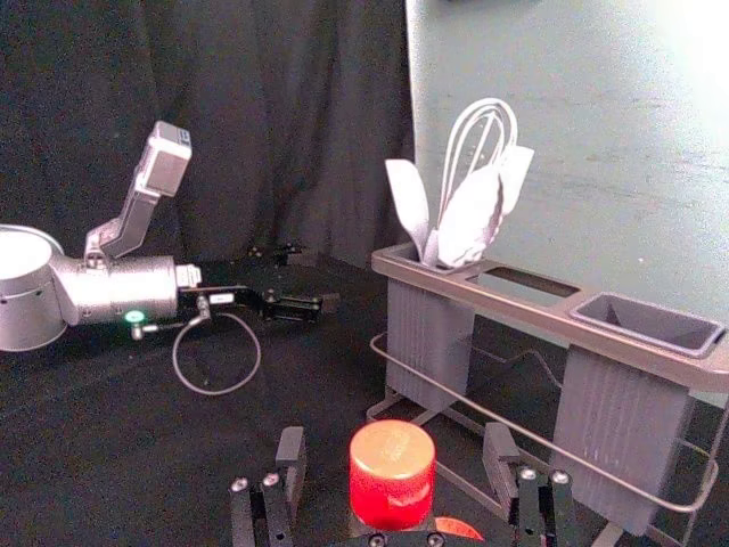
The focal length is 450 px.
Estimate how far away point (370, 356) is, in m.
0.520
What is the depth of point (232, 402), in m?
0.438
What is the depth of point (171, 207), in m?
0.802
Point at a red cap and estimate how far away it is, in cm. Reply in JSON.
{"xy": [391, 450], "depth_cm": 15.4}
